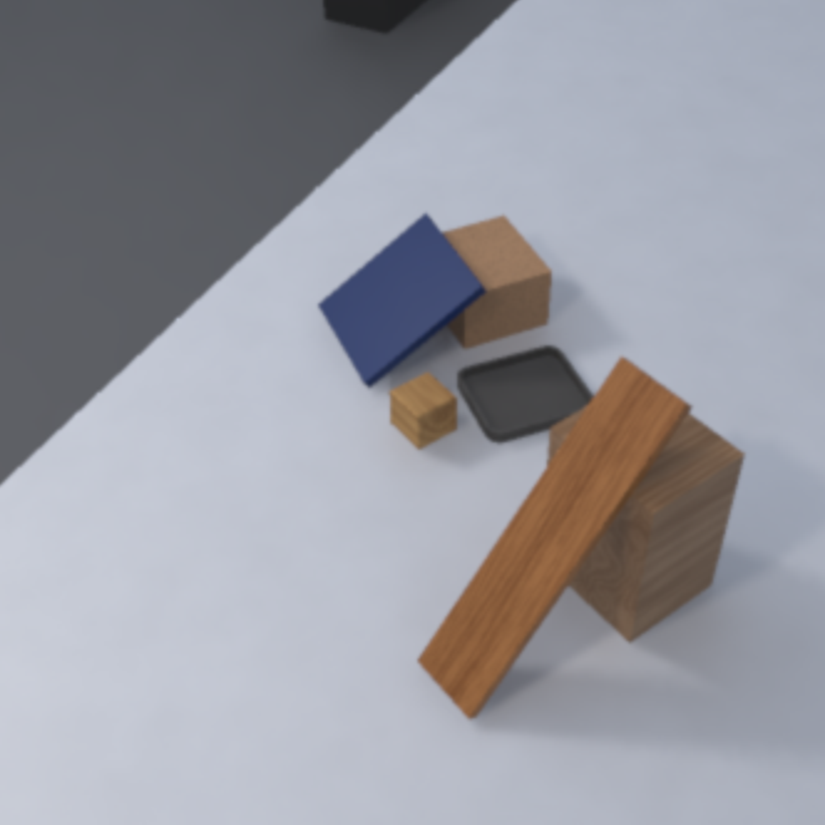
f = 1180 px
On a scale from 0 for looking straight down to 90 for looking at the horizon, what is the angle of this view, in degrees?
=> approx. 45 deg
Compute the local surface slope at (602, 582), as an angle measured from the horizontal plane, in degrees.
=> approx. 90 deg
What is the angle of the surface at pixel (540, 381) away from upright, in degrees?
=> approx. 90 deg
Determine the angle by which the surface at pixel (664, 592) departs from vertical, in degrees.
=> approx. 0 deg
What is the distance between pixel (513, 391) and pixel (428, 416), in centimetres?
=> approx. 10.1 centimetres
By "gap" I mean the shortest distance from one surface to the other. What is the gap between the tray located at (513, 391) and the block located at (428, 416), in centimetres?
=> approx. 2.0 centimetres
